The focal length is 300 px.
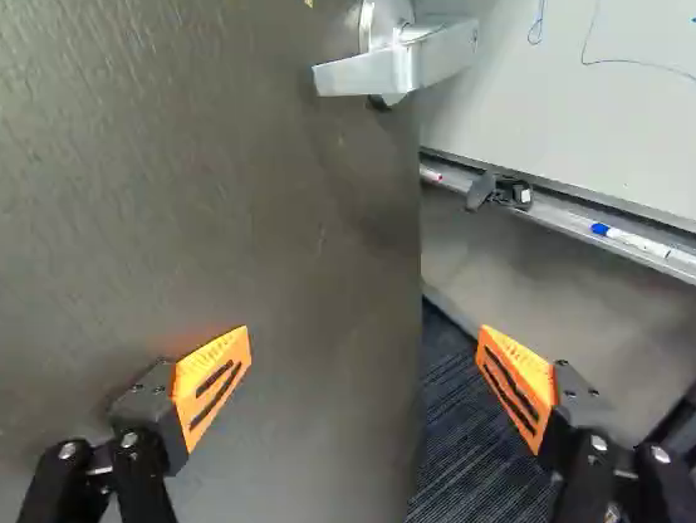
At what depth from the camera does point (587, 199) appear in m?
0.541

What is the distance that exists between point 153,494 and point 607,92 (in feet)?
2.292

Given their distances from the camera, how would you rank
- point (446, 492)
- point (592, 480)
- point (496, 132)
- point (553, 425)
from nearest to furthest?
point (592, 480), point (553, 425), point (496, 132), point (446, 492)

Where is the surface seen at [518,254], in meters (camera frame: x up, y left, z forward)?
(0.021, -0.519, 0.893)

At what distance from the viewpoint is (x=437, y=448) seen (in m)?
0.870

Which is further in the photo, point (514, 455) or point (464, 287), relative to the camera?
point (464, 287)

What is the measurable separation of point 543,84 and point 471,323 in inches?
33.64

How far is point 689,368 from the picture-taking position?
593 mm

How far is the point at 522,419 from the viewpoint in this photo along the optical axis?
12.9 centimetres

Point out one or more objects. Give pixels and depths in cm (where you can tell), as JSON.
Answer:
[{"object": "whiteboard", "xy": [509, 91], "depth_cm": 60.9}, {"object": "metal tray", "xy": [559, 215], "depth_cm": 59.0}, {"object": "blue-capped white marker", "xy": [636, 242], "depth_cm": 48.1}, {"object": "silver metal lever handle", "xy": [372, 74]}]

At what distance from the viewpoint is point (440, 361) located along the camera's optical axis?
1106 mm

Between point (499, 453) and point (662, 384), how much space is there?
44.1 centimetres

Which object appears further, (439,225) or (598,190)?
(439,225)

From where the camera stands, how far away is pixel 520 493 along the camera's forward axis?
0.746 metres

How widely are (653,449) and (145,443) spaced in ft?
0.578

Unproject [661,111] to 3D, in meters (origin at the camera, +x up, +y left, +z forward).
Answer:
(0.222, -0.461, 0.413)

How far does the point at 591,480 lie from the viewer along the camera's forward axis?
8.6 cm

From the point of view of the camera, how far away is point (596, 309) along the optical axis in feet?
2.414
